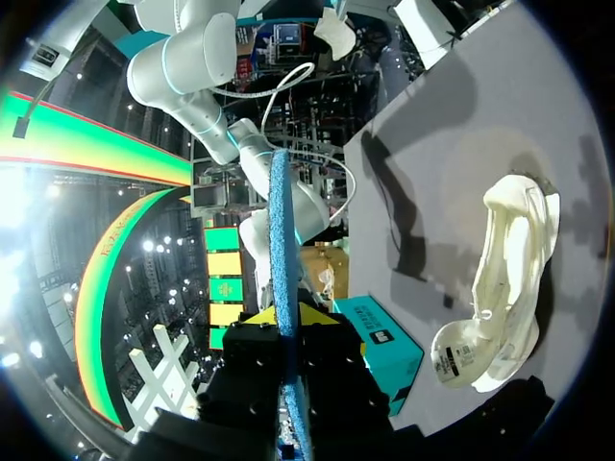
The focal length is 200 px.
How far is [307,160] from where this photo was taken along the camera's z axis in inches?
83.37

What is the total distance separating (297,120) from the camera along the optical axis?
212.8 cm

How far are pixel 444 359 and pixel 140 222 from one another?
207.15 inches

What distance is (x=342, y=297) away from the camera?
2.783m

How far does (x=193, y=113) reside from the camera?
329mm

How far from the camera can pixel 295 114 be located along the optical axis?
2.112m

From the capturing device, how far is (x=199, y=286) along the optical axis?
6.757 meters

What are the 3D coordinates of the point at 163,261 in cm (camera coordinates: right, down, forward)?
(-426.1, 99.4, 527.0)

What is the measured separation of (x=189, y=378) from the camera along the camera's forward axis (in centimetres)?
445.3

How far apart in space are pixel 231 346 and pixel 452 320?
399mm

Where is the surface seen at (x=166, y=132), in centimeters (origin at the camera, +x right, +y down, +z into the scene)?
(-430.1, -314.9, 495.1)

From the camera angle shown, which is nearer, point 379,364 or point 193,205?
point 379,364

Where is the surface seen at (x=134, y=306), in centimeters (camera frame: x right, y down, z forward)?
(-433.7, 200.9, 368.9)

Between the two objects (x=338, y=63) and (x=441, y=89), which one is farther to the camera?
(x=338, y=63)

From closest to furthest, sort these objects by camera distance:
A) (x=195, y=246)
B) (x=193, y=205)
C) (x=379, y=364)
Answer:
(x=379, y=364), (x=193, y=205), (x=195, y=246)

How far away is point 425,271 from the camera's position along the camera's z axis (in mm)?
382

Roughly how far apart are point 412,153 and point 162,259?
669.7 centimetres

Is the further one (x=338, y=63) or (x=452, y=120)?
(x=338, y=63)

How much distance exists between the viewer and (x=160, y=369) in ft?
10.897

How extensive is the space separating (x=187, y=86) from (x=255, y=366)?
35.5 cm

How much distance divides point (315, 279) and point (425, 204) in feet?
9.311

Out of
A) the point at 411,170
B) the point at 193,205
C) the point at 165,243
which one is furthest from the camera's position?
the point at 165,243

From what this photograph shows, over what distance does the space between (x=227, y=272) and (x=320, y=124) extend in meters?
6.119
